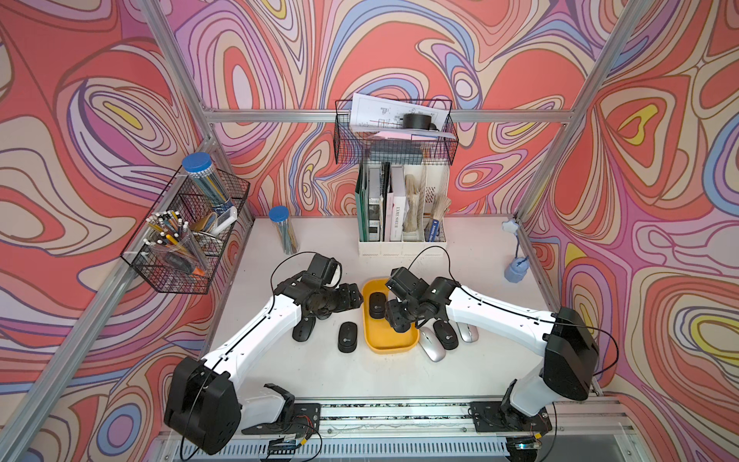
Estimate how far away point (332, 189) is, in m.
1.164
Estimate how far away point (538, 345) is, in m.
0.453
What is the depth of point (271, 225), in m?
0.976
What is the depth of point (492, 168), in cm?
110.2
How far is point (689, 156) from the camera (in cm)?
59.2
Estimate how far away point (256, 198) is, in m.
1.187
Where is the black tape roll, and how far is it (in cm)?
(410, 121), 84.0 cm
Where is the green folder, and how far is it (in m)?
(362, 194), 0.883 m
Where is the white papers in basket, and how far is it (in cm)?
(367, 112), 86.9 cm
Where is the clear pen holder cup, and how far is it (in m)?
(167, 231), 0.609 m
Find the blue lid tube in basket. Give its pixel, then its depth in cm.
(199, 167), 70.6 cm
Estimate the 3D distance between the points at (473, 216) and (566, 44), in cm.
65.2
